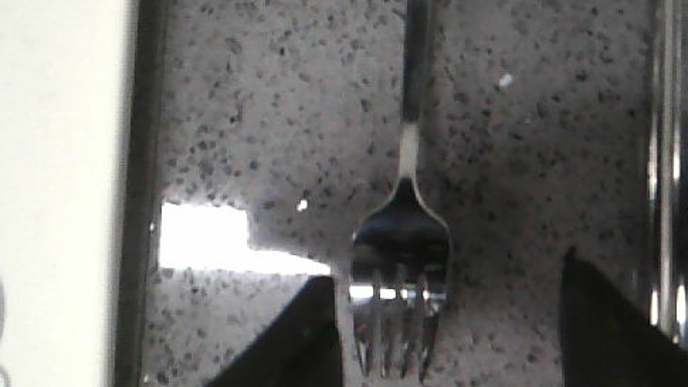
**If the slim shiny utensil seen at (671, 265) stays put and the fork seen at (403, 245) is nudged sideways toward it, is the fork seen at (403, 245) nudged left or right?
[A] right
[B] left**
[A]

**If the slim shiny utensil seen at (671, 265) were shoved to the left across the picture, would it head toward the middle or the edge?
[A] the middle
[B] the edge**
[A]

